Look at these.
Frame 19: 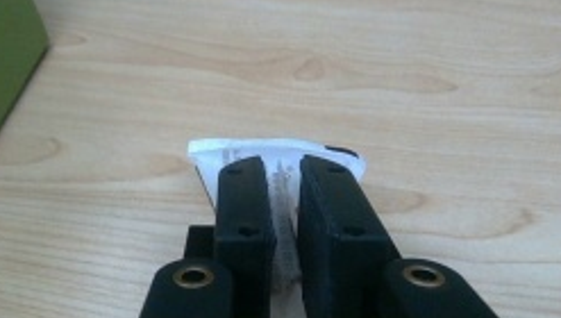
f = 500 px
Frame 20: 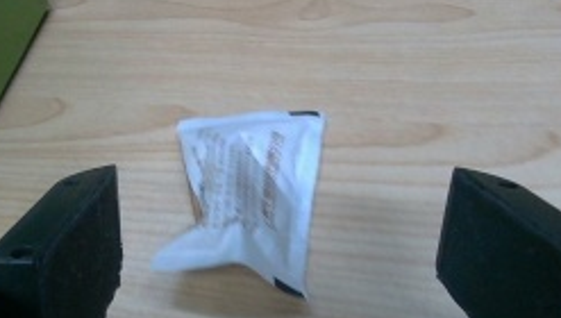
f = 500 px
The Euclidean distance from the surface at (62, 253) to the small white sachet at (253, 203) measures 2.8 inches.
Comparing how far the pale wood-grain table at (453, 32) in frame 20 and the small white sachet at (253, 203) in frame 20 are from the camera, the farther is the pale wood-grain table.
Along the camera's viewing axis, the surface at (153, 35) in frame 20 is 7.9 inches out.
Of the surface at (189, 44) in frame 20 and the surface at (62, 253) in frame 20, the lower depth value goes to the surface at (62, 253) in frame 20.
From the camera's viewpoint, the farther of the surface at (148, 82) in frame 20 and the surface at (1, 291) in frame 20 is the surface at (148, 82) in frame 20.
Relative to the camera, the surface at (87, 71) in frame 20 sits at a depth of 7.6 inches.
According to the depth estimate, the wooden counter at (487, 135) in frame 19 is 7.5 inches from the camera.
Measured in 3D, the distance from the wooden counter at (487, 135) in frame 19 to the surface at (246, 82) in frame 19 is 3.7 inches.
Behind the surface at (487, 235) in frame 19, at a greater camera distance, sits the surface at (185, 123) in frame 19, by 1.1 inches.
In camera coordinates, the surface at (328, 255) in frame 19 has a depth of 3.1 inches.
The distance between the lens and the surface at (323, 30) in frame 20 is 7.7 inches.
